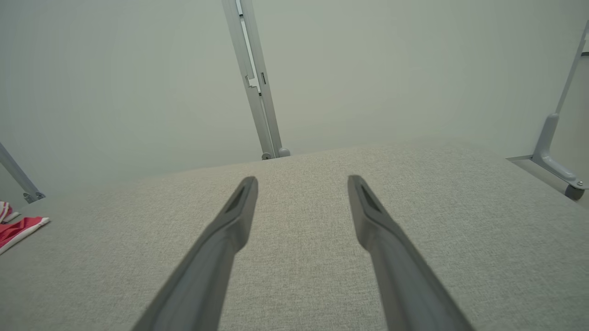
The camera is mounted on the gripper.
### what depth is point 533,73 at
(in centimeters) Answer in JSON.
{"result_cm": 67.7}

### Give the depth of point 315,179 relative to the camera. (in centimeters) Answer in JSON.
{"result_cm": 37.0}

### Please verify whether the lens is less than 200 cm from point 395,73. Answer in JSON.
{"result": true}

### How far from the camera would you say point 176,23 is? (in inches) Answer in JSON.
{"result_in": 24.4}

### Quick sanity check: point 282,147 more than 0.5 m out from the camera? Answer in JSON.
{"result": true}

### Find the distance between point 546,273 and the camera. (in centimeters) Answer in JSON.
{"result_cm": 19.5}

